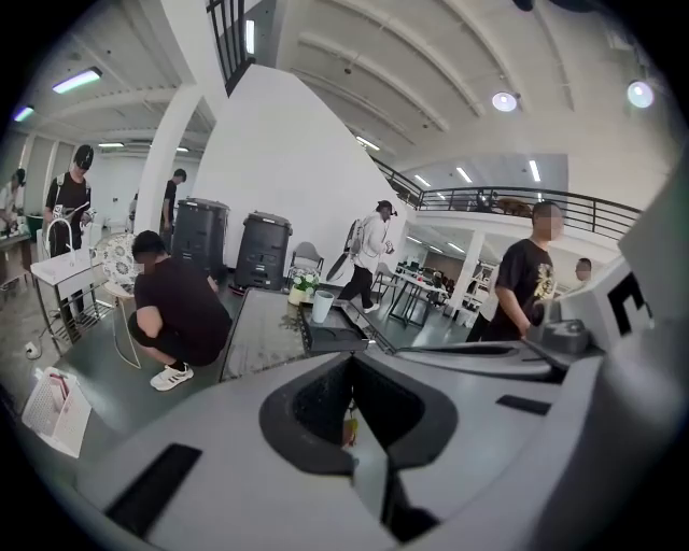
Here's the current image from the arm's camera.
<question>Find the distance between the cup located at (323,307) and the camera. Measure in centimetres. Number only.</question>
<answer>64</answer>
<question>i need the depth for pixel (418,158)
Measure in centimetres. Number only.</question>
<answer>558</answer>
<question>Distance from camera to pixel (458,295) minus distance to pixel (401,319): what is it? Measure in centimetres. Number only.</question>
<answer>96</answer>
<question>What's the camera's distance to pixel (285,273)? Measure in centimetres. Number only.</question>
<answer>269</answer>
